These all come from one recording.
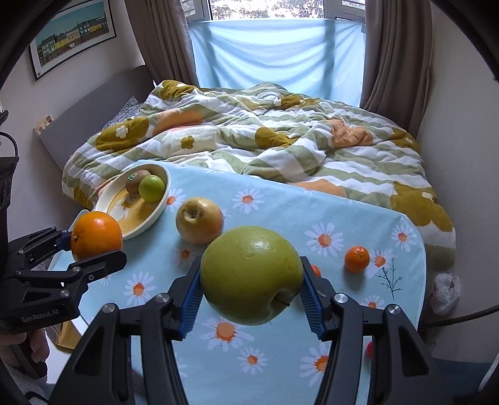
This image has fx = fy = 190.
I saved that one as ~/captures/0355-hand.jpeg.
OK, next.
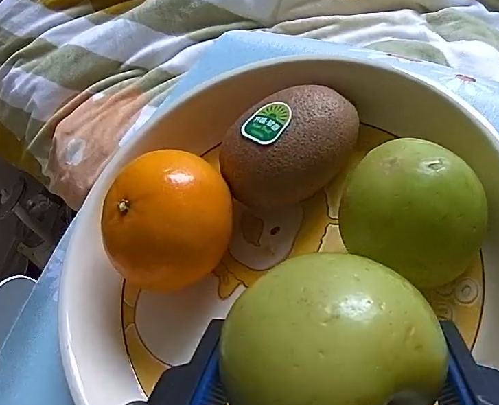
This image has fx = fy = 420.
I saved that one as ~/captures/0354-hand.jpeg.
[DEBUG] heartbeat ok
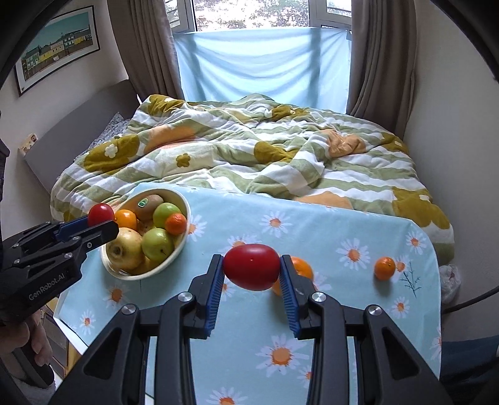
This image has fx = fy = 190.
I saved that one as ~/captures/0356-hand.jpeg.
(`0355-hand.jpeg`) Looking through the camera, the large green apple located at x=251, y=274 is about 78 mm away.
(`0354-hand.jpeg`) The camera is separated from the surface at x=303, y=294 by 87 mm.
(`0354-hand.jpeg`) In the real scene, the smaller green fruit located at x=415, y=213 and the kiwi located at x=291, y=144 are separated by 59 mm, point to point.
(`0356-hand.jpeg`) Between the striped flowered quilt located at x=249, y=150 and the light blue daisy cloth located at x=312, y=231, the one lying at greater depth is the striped flowered quilt.
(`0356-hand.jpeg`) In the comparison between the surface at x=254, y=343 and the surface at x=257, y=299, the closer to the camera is the surface at x=254, y=343.
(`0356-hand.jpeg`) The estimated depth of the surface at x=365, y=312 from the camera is 63 mm.
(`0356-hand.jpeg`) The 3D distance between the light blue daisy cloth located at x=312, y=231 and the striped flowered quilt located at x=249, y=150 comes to 502 mm.
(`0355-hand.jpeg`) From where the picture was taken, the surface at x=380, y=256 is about 242 mm away.
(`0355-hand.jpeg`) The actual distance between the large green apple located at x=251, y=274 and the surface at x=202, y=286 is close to 33 mm.
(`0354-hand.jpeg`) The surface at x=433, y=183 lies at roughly 121 mm from the camera.
